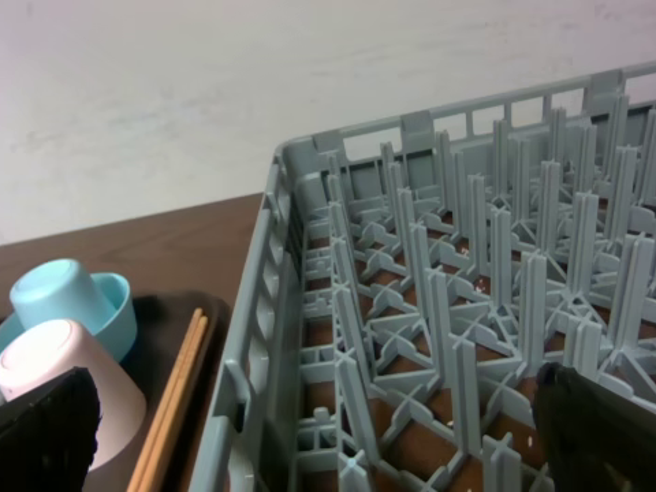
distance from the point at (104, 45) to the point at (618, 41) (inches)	23.9
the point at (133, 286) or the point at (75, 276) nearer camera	point at (75, 276)
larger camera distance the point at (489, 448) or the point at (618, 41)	point at (618, 41)
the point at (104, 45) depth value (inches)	20.6
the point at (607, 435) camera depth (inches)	2.8
